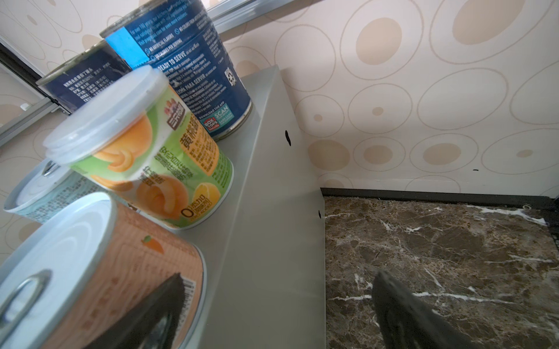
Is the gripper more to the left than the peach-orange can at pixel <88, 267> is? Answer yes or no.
No.
